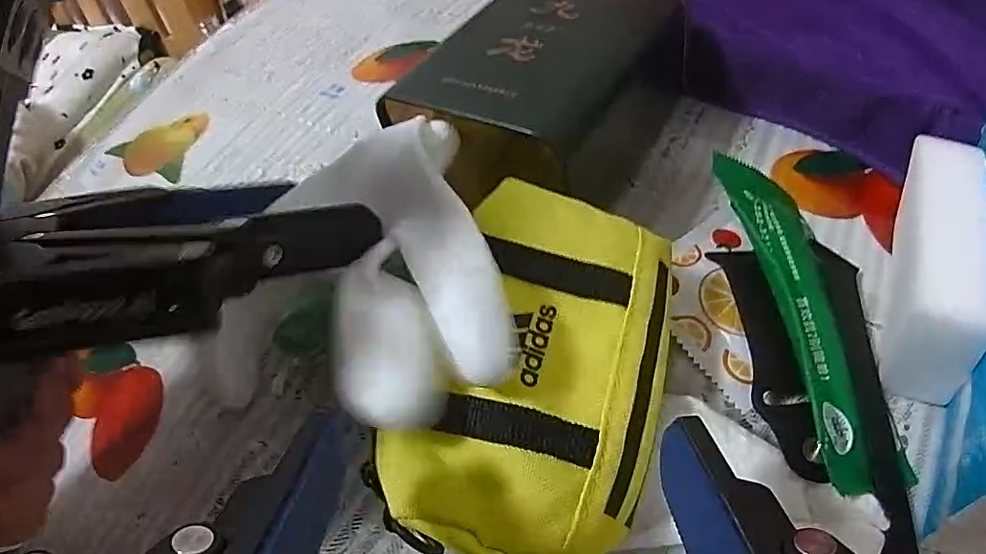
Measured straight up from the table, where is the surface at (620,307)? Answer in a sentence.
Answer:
It's 1.6 in up.
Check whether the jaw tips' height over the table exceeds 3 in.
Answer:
No.
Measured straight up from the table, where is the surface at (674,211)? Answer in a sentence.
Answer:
Its height is 0.0 in.
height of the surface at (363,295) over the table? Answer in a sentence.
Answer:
It's 2.3 in up.
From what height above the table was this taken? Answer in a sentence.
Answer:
The camera is at 6.9 in.
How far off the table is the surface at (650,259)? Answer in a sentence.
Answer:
Its height is 1.6 in.
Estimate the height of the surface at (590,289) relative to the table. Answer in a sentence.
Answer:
Its height is 1.7 in.
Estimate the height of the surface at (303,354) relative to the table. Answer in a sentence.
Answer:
Its height is 0.0 in.
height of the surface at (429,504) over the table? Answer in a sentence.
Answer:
It's 1.7 in up.
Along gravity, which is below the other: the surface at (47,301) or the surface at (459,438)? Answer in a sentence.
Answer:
The surface at (459,438) is lower.
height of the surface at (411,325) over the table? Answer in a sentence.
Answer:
It's 2.3 in up.
